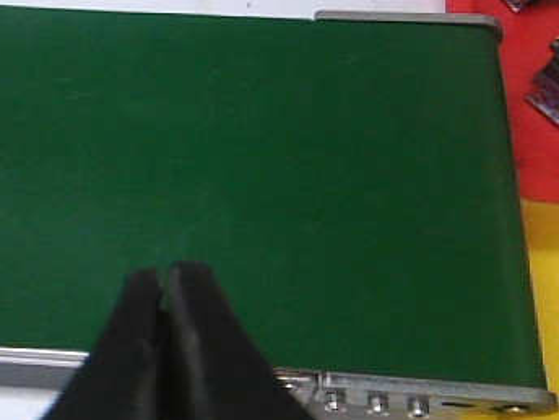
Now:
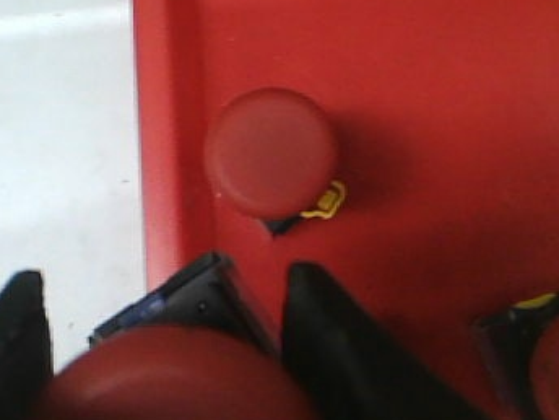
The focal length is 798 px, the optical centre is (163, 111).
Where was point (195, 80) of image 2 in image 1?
out of view
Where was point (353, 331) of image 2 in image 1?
on the gripper
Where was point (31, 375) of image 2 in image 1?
on the gripper
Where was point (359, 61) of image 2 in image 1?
out of view
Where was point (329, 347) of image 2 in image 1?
on the gripper
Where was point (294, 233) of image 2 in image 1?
[533, 12]
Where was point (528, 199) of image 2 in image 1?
out of view
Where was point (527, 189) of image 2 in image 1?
out of view
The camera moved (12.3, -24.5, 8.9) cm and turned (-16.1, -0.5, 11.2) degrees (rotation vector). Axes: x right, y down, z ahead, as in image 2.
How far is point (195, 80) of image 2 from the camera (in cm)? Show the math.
In image 1: out of view, so can't triangulate
Estimated depth ≈ 30.2 cm
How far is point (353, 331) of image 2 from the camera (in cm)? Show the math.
In image 1: it moves with the camera, so can't triangulate
Estimated depth ≈ 9.3 cm
